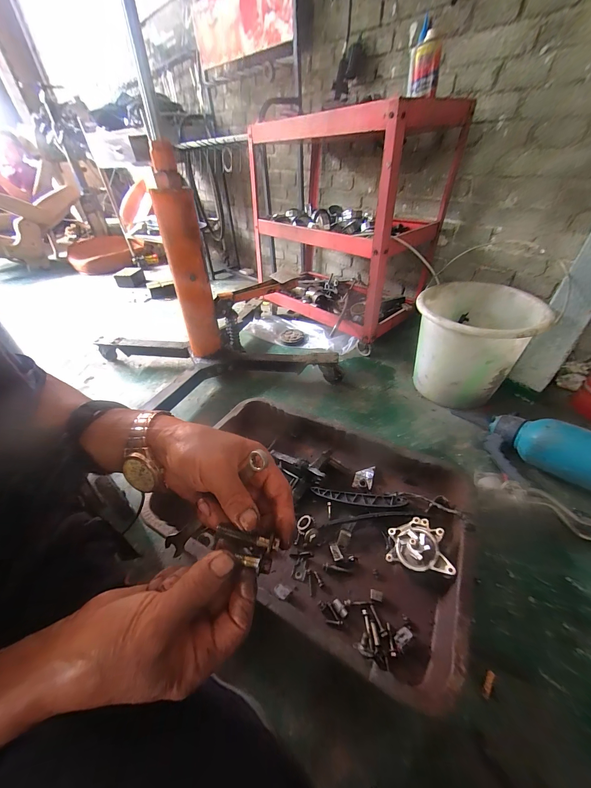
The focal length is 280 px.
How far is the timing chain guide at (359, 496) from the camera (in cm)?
66.5
